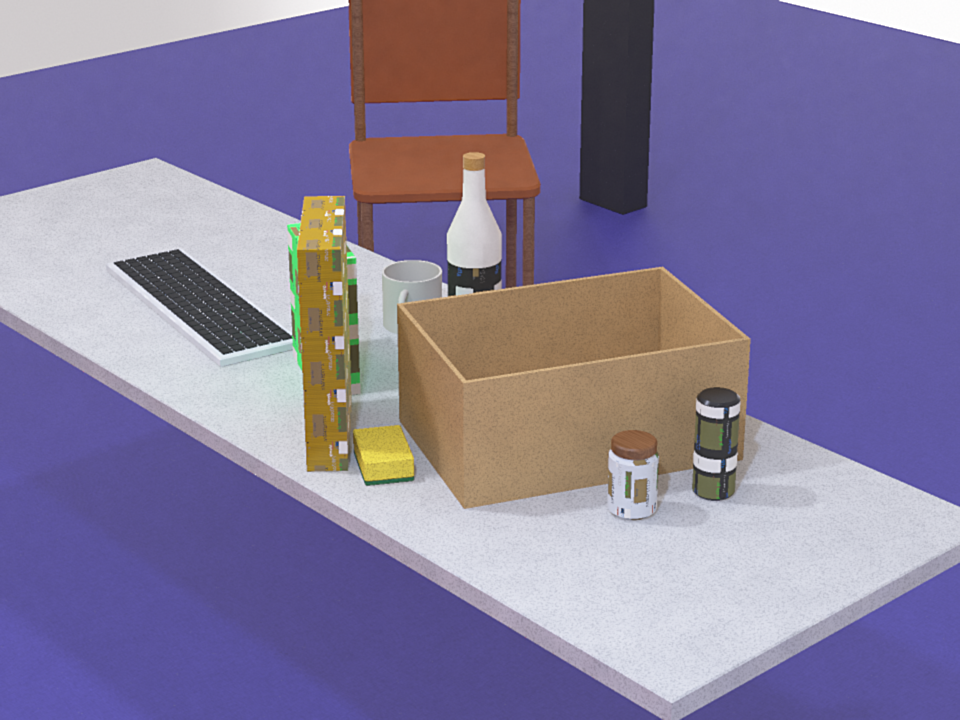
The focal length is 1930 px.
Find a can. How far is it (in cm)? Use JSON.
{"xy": [716, 443], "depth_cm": 234.7}
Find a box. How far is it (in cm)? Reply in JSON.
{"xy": [325, 332], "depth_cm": 237.7}
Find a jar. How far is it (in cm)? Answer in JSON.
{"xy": [633, 475], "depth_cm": 230.8}
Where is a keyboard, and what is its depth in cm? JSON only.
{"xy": [202, 307], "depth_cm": 290.4}
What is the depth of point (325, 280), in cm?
234.9
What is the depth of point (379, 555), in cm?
387.1
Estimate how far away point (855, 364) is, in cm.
470.5
